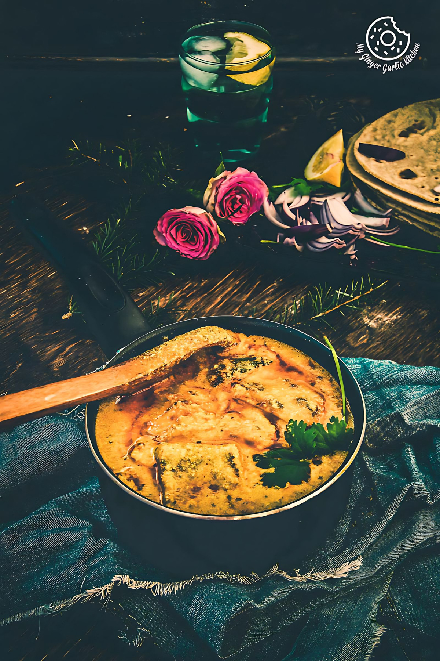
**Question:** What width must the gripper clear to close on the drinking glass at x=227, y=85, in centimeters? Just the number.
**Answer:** 7.3

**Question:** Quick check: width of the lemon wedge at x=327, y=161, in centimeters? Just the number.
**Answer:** 2.7

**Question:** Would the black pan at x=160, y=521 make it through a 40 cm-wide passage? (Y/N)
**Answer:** Y.

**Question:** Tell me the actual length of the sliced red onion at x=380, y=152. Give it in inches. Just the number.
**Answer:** 1.5

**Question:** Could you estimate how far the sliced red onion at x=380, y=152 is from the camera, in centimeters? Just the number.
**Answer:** 66.0

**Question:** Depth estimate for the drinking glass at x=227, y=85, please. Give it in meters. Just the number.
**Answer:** 0.668

